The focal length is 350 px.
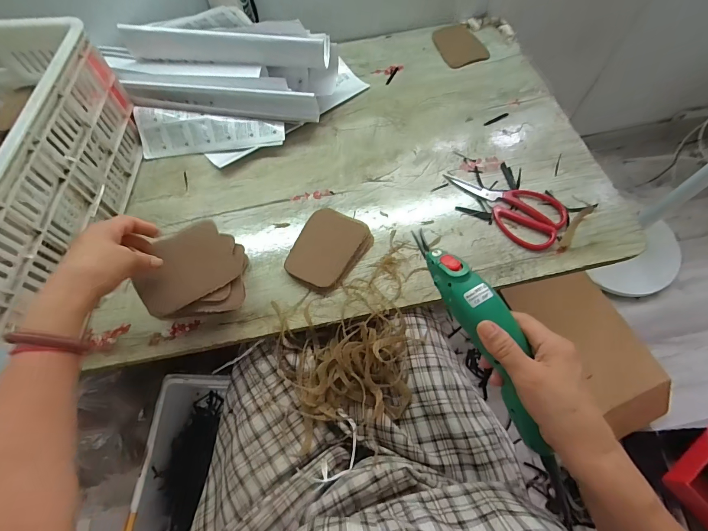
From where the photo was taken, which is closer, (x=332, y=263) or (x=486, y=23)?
(x=332, y=263)

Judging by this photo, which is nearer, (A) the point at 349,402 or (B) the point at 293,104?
(A) the point at 349,402

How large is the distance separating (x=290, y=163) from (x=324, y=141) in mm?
75

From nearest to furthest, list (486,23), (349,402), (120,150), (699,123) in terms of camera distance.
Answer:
(349,402) < (120,150) < (486,23) < (699,123)

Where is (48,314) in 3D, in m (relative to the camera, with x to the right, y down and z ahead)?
(-0.254, 0.040, 0.287)

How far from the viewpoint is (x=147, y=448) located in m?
0.75

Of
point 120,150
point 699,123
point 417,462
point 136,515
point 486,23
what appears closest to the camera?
point 417,462

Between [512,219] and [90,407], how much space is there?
2.842ft

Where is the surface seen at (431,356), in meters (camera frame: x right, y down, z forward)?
(0.104, 0.123, 0.465)

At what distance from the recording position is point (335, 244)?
0.50 meters

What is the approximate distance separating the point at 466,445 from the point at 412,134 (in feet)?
1.64

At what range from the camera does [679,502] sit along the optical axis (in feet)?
2.27

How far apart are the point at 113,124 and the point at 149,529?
80.5cm

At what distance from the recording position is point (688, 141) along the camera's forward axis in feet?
4.03

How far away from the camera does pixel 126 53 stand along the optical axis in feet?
1.95

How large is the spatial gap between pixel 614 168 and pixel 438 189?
0.89 metres

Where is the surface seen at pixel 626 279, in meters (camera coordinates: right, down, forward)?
(0.811, 0.041, 1.028)

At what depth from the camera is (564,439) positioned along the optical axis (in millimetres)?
269

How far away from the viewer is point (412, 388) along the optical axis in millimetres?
446

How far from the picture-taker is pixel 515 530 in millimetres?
248

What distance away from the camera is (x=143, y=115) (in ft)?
1.97

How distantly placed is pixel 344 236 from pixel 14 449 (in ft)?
1.27

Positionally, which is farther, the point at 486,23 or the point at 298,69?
the point at 486,23
